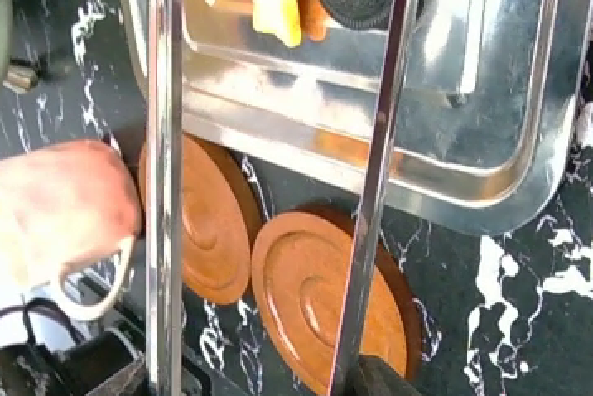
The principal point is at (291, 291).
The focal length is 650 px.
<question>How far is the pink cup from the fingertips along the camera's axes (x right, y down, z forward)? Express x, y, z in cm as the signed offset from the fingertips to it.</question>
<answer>-13.8, -7.0, 26.3</answer>
